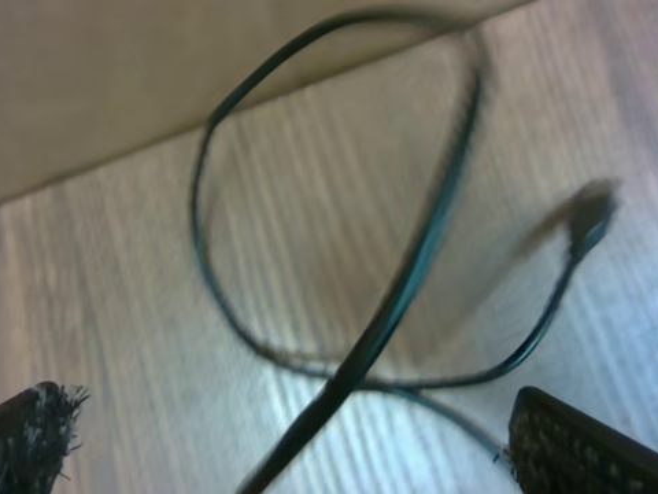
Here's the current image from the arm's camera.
[INFO] estimated 3D distance, the point at [546, 445] to the point at [85, 114] (centimeters): 26.5
[INFO] the point at [85, 114] distance from lens (centimeters): 24.4
[INFO] estimated depth of the point at [628, 207] (centimeters): 22.3
